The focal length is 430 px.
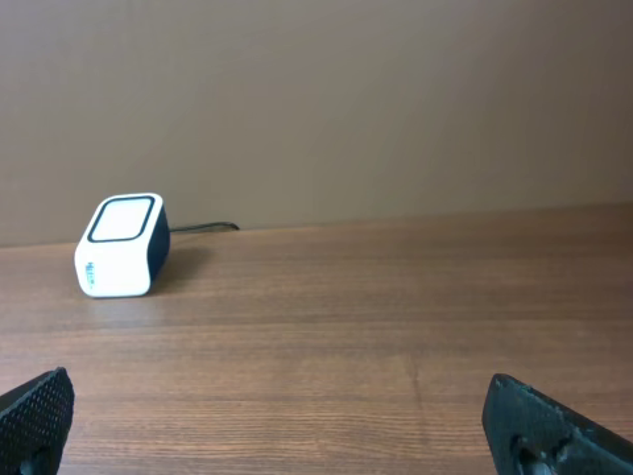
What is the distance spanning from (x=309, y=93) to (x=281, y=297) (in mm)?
272

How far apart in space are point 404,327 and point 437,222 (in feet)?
0.822

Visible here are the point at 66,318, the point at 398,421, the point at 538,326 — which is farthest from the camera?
the point at 66,318

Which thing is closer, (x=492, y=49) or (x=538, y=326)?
(x=538, y=326)

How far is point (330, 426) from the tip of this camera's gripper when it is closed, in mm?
240

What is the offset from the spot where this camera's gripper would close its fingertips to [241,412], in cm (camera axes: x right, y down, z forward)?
(-4.9, 10.0, 23.1)

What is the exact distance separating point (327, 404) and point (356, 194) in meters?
0.355

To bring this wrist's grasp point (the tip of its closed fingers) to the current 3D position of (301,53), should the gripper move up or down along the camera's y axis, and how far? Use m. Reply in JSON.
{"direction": "up", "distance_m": 0.266}

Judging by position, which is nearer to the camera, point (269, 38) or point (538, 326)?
point (538, 326)

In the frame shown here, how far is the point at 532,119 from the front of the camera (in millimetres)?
584

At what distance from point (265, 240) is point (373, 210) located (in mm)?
165

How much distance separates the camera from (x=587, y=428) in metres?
0.072

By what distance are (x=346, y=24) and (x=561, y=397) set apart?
44.9 centimetres

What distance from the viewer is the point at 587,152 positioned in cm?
60.5

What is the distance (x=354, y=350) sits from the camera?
386mm

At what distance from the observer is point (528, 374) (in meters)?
0.352

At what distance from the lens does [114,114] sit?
22.23 inches

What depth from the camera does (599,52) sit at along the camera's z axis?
549 millimetres

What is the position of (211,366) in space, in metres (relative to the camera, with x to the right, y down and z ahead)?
(-0.094, 0.114, 0.374)

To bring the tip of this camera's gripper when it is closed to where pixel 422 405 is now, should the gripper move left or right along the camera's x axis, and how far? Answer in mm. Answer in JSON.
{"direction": "right", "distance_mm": 87}

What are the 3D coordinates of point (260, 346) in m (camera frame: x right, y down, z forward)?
(-0.053, 0.101, 0.395)

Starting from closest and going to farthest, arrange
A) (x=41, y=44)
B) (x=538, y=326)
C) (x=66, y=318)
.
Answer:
(x=538, y=326) < (x=66, y=318) < (x=41, y=44)

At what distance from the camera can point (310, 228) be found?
63.0 centimetres

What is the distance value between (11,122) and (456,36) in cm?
60.9

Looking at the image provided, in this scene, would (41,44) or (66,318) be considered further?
(41,44)

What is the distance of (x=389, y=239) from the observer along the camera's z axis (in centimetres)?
58.1

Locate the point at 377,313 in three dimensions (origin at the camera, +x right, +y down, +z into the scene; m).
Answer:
(0.060, 0.076, 0.434)
